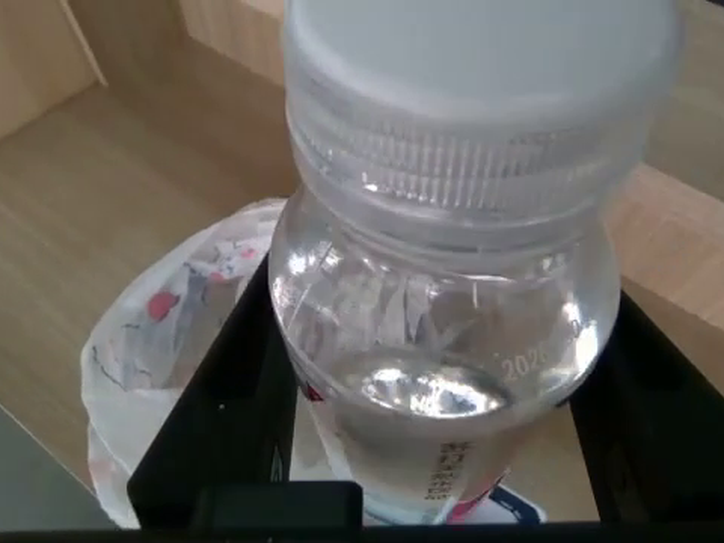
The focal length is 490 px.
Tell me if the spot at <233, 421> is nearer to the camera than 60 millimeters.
No.
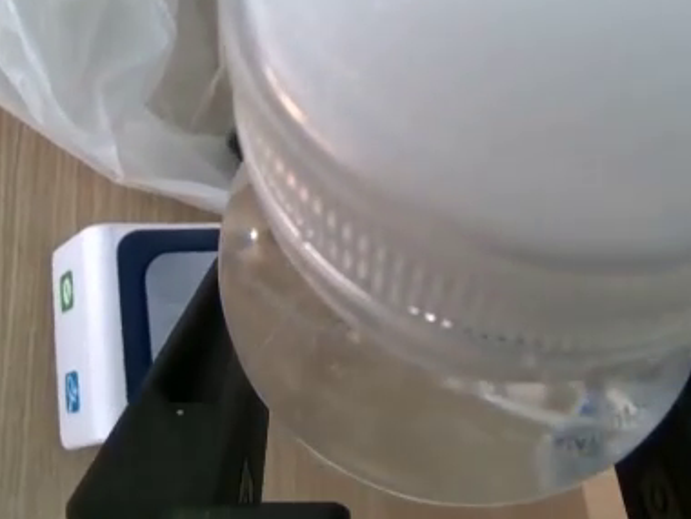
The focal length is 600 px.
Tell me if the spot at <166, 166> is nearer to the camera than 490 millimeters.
Yes.
